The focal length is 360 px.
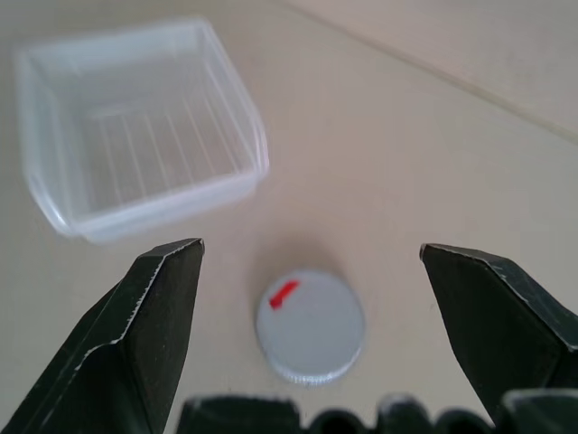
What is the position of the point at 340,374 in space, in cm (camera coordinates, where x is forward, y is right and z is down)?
(16.9, 2.7, 7.5)

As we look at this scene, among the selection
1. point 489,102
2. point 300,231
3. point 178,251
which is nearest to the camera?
point 178,251

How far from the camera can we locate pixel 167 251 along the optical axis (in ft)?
0.264

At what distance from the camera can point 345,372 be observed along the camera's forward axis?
172mm

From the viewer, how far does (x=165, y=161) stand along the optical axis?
243mm

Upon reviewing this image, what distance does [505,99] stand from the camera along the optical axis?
303 mm

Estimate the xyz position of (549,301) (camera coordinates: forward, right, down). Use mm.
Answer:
(65, 49, 16)

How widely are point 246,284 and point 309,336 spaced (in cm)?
4.6

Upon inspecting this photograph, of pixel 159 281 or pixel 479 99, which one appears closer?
pixel 159 281

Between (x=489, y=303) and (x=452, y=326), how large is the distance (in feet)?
0.056

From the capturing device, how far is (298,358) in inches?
6.59

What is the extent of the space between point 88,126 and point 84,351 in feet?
0.791

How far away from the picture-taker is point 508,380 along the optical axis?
6.7 cm

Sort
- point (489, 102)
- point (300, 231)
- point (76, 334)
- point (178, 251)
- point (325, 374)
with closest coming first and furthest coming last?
point (76, 334) → point (178, 251) → point (325, 374) → point (300, 231) → point (489, 102)

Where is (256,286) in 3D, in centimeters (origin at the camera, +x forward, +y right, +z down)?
(19.7, -1.6, 3.8)

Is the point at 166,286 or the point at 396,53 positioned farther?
the point at 396,53

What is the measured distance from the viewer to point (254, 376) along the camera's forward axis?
172 millimetres

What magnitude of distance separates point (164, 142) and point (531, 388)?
0.801 feet

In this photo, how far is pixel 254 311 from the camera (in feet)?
0.621

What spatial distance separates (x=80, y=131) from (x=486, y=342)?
10.61 inches

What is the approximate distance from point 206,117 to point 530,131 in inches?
10.45

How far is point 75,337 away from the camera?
0.058 m

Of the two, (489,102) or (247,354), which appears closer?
(247,354)
